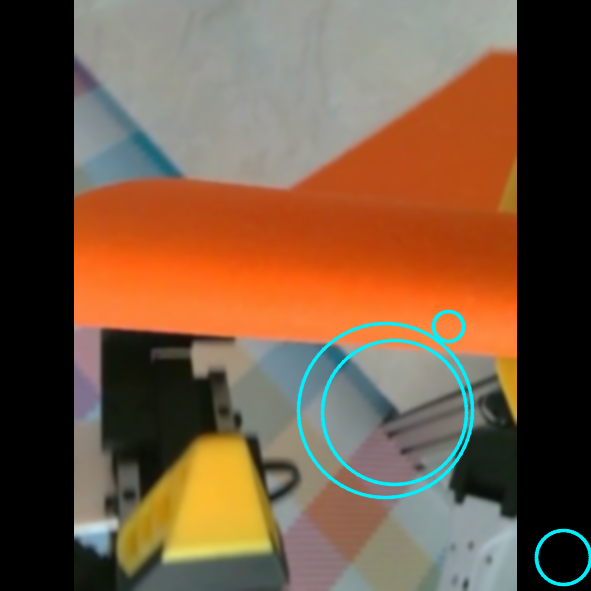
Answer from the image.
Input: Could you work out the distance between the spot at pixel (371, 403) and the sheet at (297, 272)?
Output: 85.8 cm
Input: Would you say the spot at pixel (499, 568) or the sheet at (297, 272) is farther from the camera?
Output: the spot at pixel (499, 568)
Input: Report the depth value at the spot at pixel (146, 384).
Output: 29.7 cm
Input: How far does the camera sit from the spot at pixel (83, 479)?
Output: 27.7 cm
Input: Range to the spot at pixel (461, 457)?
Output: 57.2 cm
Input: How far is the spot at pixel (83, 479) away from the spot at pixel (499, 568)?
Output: 35.8 cm
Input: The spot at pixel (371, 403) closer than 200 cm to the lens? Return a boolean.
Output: true
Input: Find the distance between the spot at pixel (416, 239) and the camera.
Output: 6.2 cm
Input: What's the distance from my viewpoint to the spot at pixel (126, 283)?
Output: 6.1 cm
